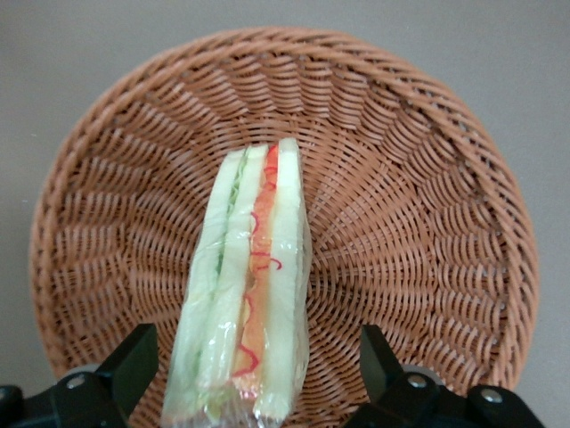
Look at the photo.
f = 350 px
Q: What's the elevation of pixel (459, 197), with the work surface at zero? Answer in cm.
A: 4 cm
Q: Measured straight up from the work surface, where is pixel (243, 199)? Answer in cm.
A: 7 cm
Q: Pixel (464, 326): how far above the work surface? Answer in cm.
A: 3 cm
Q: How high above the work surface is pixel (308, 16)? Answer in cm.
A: 0 cm
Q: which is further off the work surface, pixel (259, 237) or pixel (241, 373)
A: Pixel (241, 373)
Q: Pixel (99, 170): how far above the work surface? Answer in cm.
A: 4 cm
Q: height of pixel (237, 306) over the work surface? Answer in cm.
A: 11 cm
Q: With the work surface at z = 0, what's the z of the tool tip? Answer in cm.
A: 9 cm
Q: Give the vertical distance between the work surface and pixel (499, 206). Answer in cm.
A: 6 cm
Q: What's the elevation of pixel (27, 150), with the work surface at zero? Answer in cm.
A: 0 cm
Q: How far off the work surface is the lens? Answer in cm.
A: 25 cm
